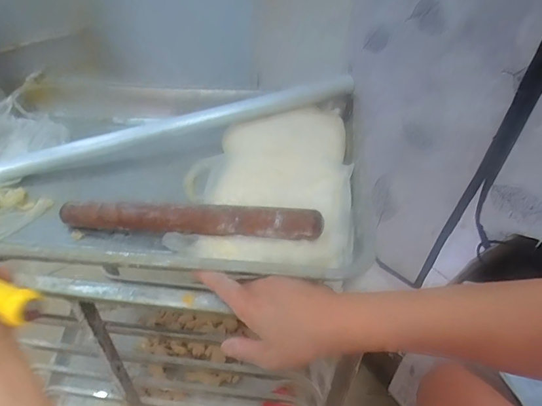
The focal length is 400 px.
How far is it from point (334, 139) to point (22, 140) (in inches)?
18.41

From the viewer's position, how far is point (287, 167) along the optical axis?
1.732 ft

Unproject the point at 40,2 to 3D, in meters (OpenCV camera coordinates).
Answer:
(-1.096, -0.952, 1.926)

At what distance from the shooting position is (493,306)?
314 millimetres

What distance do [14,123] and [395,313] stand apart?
0.630 meters

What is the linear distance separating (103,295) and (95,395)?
0.538 m

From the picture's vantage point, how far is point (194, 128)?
23.88 inches

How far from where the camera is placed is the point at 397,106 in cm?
94.3

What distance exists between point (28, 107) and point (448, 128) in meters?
0.797

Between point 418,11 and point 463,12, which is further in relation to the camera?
point 418,11

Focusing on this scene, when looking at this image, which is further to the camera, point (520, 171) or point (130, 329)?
point (520, 171)

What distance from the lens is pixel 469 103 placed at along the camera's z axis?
2.593 feet

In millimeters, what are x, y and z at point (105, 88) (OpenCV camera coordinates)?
(-289, -201, 707)

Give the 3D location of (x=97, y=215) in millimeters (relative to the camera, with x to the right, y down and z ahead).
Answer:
(-206, 15, 479)

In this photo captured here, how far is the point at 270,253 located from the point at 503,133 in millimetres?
571

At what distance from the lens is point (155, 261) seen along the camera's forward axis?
407mm

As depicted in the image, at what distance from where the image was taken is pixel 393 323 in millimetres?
331

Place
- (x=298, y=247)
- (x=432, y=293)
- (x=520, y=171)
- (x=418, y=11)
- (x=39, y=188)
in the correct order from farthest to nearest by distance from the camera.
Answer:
(x=418, y=11) > (x=520, y=171) > (x=39, y=188) > (x=298, y=247) > (x=432, y=293)

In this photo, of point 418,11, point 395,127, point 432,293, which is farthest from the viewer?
point 395,127

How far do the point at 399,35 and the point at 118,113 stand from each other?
2.061ft

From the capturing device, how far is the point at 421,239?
3.224ft

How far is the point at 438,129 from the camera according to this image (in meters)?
0.859

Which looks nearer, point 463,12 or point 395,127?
point 463,12
